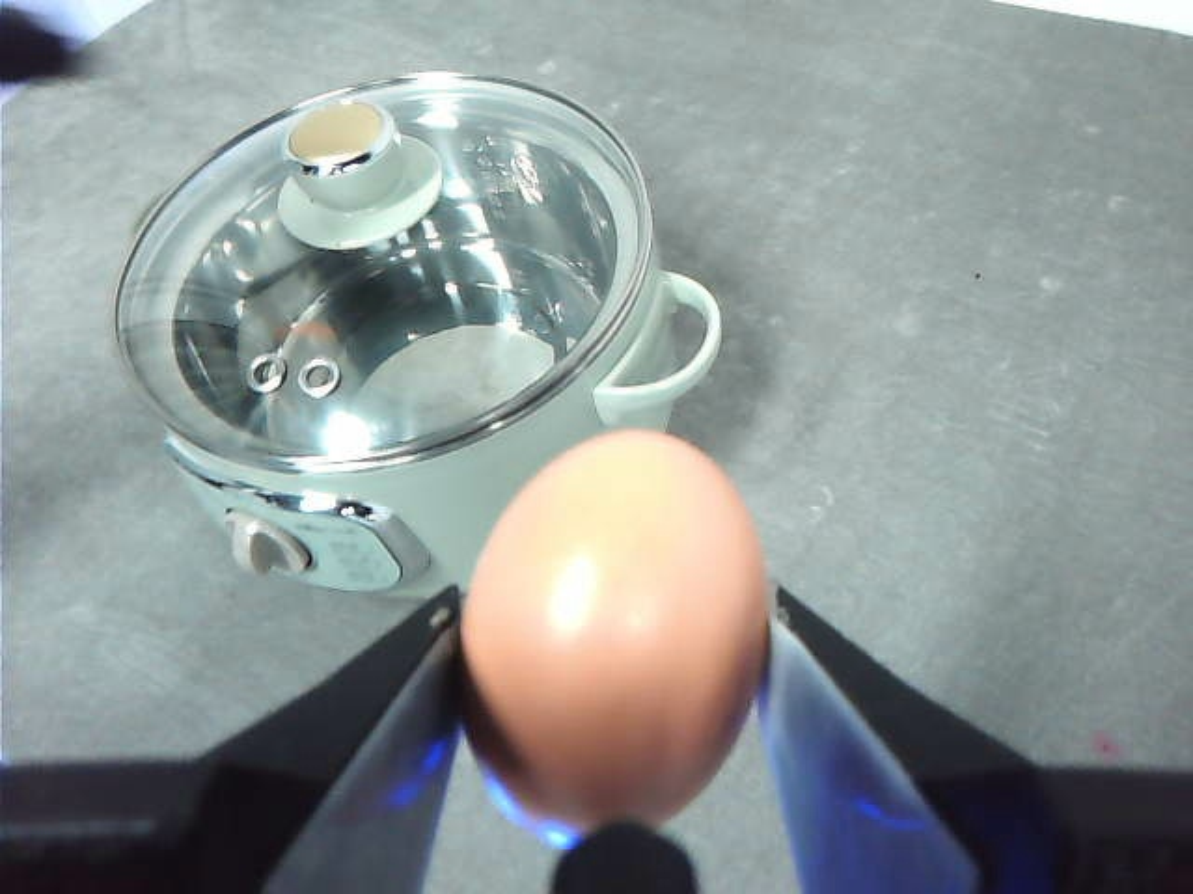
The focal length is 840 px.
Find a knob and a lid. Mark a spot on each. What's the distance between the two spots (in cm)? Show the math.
Knob: at (263, 548), depth ~ 34.8 cm
Lid: at (396, 265), depth ~ 47.1 cm
Offset in the image plane ~ 14.5 cm
Depth offset = 47.1 - 34.8 = 12.3 cm
Distance = sqrt(offset in the image plane**2 + depth offset**2) = sqrt(14.5**2 + 12.3**2) = 19.0 cm
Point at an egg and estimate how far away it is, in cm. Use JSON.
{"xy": [616, 641], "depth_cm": 9.8}
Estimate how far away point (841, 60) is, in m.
0.64
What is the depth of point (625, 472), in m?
0.12
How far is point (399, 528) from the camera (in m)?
0.34
